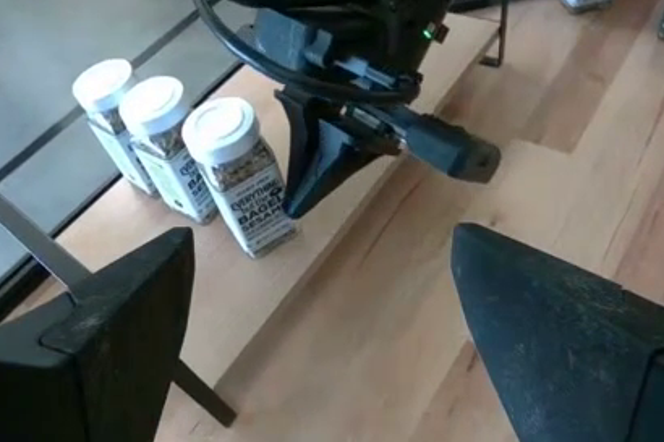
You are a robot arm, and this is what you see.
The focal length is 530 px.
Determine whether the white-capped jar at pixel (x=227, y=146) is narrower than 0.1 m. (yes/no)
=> Yes.
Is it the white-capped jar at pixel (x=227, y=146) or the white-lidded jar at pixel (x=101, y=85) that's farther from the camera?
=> white-lidded jar
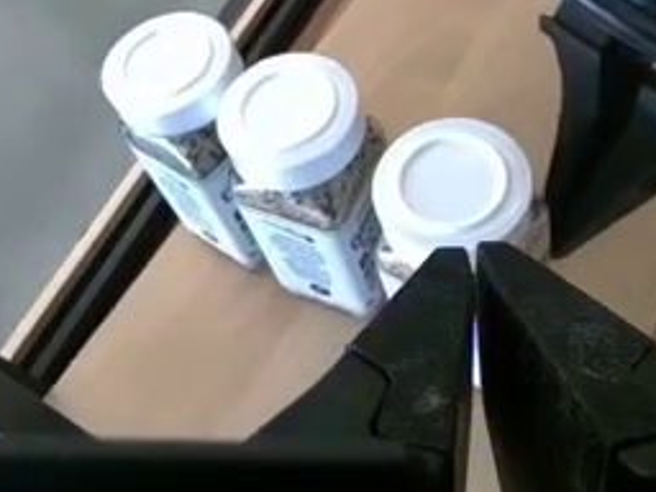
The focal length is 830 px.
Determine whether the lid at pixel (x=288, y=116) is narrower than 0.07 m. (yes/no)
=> Yes.
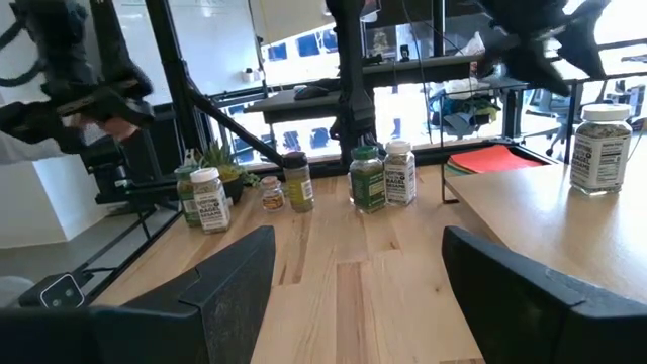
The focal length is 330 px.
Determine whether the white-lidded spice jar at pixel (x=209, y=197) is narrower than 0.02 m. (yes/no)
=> No.
